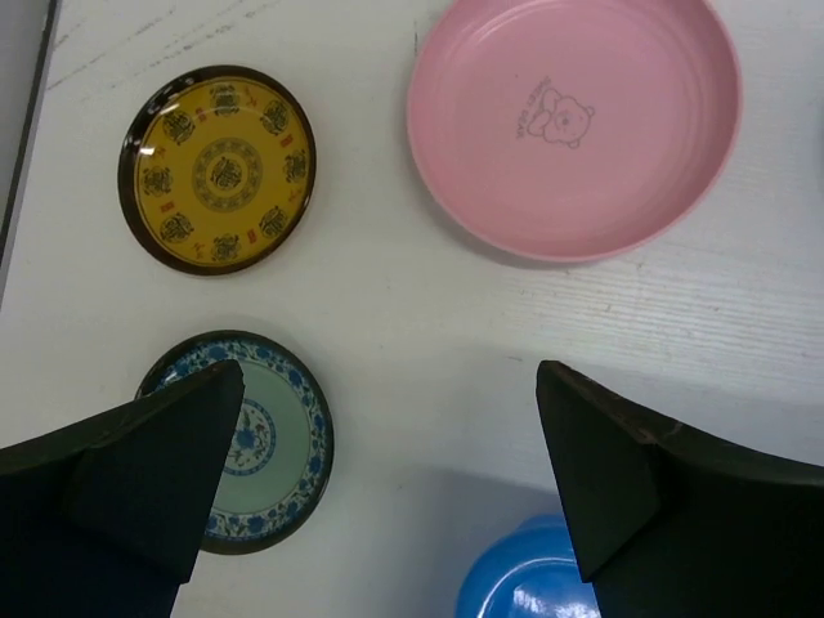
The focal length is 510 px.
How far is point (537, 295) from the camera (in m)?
0.33
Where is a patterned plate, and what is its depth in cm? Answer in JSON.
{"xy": [215, 173], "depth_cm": 36.4}
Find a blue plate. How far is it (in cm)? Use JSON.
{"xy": [524, 578], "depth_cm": 20.3}
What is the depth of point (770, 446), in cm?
30.5
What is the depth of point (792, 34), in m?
0.32
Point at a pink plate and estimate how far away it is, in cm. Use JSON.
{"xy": [573, 122], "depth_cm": 33.2}
